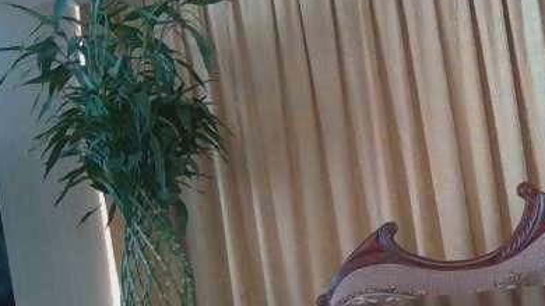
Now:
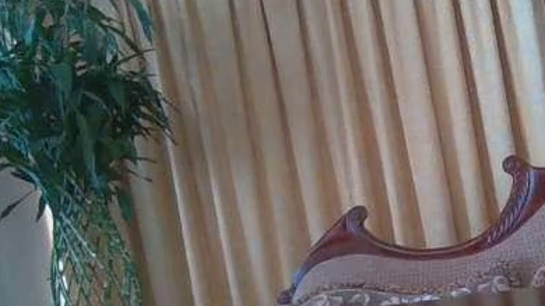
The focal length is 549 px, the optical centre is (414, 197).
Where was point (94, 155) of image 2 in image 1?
[164, 171]
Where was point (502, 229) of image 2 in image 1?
[515, 246]
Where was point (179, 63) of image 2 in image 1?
[229, 89]
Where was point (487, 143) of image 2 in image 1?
[502, 169]
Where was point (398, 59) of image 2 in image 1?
[426, 92]
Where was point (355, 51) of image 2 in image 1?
[387, 83]
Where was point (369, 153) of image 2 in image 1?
[397, 174]
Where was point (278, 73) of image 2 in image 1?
[318, 101]
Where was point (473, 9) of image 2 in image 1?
[493, 50]
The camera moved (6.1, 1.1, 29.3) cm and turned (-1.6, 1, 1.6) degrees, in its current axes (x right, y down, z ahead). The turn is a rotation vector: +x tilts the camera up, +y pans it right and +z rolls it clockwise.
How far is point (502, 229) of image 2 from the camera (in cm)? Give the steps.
In image 1: (515, 246)
Lens distortion: small
Without the rotation = (515, 246) rotated by (1.6, -1, -1.6) degrees = (506, 228)
Disparity in x = 506 − 502 = 4 px, too small to triangulate
Depth by eye ≈ 181.5 cm
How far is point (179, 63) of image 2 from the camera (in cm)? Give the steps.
In image 1: (229, 89)
Lens distortion: small
Without the rotation = (229, 89) rotated by (1.6, -1, -1.6) degrees = (214, 78)
Disparity in x = 214 − 179 = 35 px
Pixels from centre = 214 − 414 = -200 px
Depth = (focal length × move right − pixels from centre × move ahead) / disparity = (549 × 6.1 − (-200) × 29.3) / 35 = (3348.9 − (-5860)) / 35 = 9208.9 / 35 = 263.1 cm
